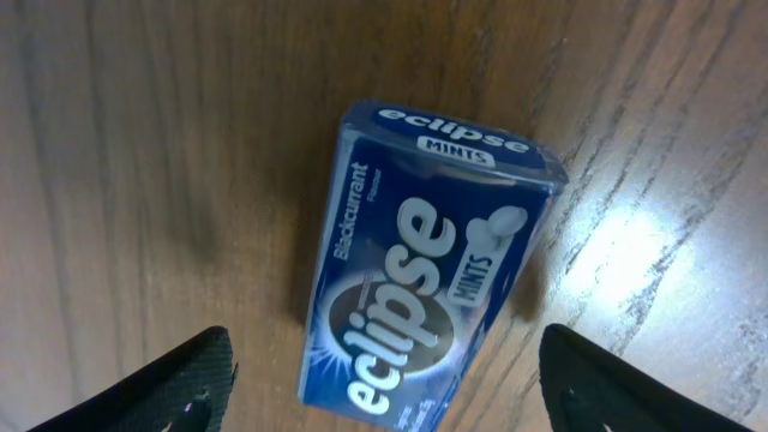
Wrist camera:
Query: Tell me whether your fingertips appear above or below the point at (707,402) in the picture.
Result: above
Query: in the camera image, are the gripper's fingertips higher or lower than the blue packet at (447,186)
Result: lower
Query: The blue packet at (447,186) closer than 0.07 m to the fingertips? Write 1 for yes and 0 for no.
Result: 1
